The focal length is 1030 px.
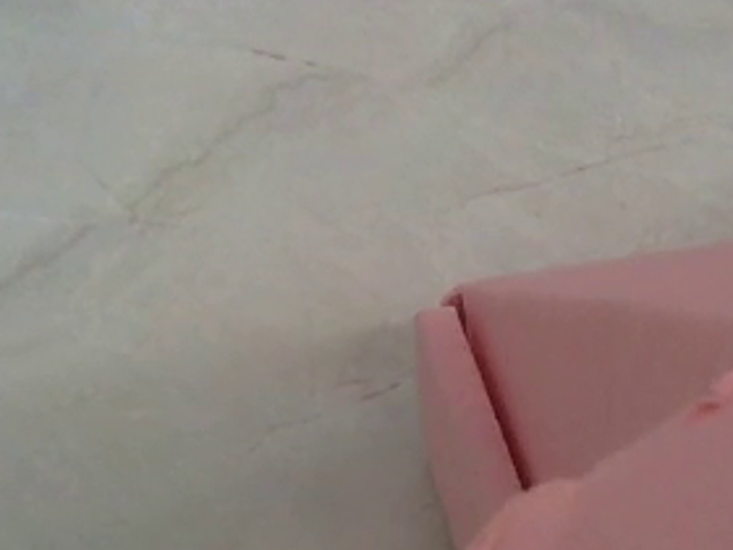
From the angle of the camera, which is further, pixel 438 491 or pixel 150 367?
pixel 150 367

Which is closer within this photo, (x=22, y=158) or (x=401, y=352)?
(x=401, y=352)

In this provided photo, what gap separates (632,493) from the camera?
0.205 ft

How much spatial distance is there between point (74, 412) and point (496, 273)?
90 millimetres

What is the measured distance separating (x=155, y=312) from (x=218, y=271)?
17 millimetres

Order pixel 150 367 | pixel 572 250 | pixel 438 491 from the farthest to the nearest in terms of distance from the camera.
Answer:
pixel 572 250, pixel 150 367, pixel 438 491

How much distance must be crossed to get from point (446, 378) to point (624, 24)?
0.182m

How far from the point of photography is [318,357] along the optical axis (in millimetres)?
210

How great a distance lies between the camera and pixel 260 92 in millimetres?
270

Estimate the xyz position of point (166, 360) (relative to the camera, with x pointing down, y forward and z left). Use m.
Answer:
(0.017, 0.209, 0.038)

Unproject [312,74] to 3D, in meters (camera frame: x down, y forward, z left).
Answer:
(-0.052, 0.276, 0.013)

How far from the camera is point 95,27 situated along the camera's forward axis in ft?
0.945

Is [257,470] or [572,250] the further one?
[572,250]

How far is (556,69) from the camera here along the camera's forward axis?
282mm

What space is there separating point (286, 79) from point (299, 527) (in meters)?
0.132

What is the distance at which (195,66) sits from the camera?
0.277 m

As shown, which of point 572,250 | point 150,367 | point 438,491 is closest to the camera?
point 438,491

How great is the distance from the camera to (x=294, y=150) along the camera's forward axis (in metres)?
0.254

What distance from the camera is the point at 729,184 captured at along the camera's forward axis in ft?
0.817

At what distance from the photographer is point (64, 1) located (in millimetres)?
296

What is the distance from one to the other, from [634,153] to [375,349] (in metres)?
0.093

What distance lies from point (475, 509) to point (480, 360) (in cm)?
2.3

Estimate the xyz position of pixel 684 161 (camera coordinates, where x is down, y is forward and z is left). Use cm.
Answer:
(-2.9, 25.5, -8.1)
